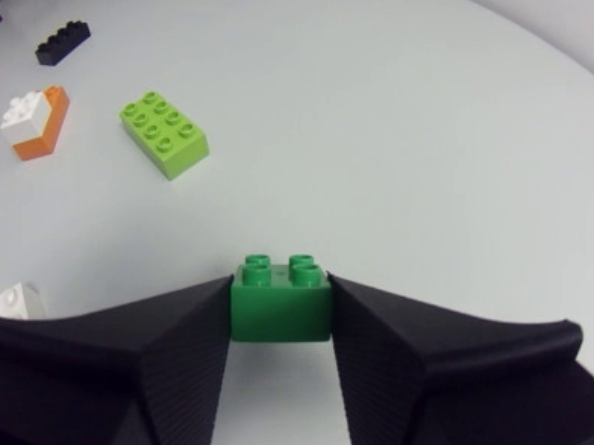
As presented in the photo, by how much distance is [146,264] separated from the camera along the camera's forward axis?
0.170 m

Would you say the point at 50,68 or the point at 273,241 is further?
the point at 50,68

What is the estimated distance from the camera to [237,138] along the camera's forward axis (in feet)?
0.711

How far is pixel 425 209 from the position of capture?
193 mm

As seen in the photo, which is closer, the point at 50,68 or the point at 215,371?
the point at 215,371

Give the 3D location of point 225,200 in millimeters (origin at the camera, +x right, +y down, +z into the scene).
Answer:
(-41, -12, 192)

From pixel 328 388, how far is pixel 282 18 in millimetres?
328

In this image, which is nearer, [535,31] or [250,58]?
[250,58]

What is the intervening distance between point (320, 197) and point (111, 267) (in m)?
0.123

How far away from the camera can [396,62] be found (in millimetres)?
271

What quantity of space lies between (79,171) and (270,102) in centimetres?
14.5

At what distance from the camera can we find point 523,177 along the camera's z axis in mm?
209

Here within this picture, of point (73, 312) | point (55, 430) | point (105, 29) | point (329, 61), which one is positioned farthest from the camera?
point (105, 29)

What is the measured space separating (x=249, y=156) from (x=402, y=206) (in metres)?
0.097

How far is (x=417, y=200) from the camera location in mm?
196

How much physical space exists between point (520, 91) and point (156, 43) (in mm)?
360

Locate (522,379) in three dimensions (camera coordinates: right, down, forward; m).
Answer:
(0.035, 0.025, 0.041)

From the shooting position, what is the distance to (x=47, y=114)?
0.653ft

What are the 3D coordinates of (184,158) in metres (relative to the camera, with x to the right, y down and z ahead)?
(-0.067, -0.037, 0.194)

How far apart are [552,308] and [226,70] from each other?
11.45 inches

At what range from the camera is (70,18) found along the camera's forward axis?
0.340m

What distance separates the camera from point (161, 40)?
0.287 m

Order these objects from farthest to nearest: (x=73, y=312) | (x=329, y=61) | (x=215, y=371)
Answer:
(x=329, y=61), (x=73, y=312), (x=215, y=371)
